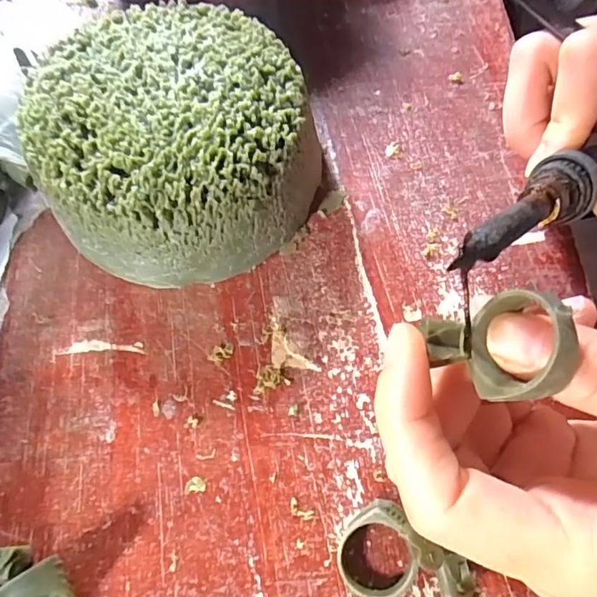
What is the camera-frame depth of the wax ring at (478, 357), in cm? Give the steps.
Edge pixels: (425, 345), (580, 345)
True size across the line of sight ≈ 3.5 cm
Size in pixels = 580 - 425 = 155 px
Focal length ≈ 490 px
Depth = focal length × true size / size in pixels = 490 × 3.5 / 155 = 11.1 cm
